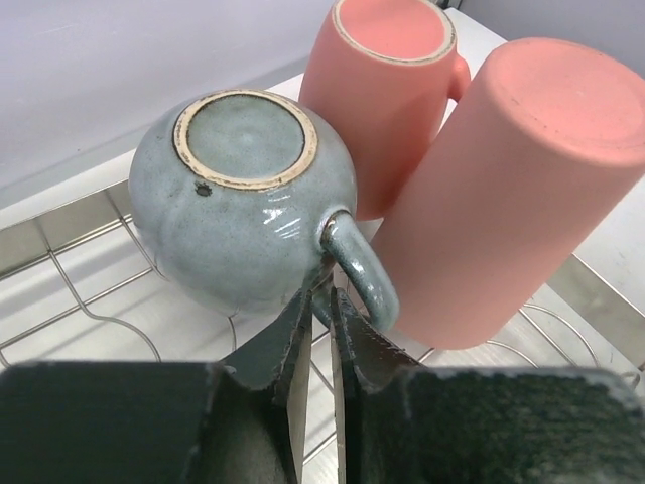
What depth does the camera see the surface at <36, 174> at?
The surface at <36, 174> sits about 29.3 cm away.
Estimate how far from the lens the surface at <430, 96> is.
The camera is 17.1 cm from the surface at <430, 96>.
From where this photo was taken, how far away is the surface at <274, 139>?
The surface at <274, 139> sits about 14.9 cm away.
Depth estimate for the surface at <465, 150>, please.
Somewhere near 13.5 cm.
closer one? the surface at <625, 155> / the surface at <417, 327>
The surface at <625, 155> is closest.
